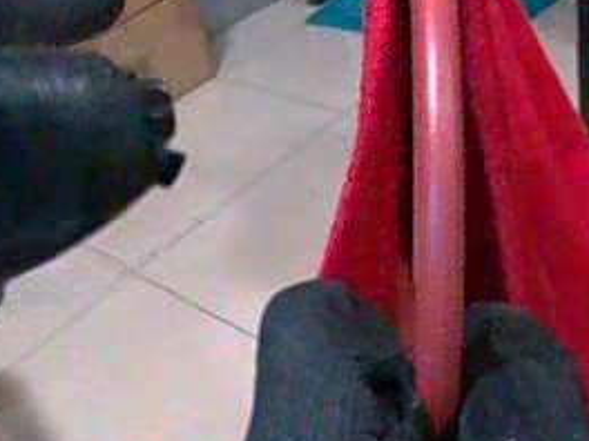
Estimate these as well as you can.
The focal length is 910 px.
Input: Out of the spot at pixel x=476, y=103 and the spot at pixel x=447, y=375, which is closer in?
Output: the spot at pixel x=447, y=375
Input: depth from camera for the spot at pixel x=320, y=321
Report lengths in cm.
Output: roughly 8 cm
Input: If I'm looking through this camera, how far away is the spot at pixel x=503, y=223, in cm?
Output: roughly 11 cm
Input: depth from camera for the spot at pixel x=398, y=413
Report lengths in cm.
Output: roughly 7 cm
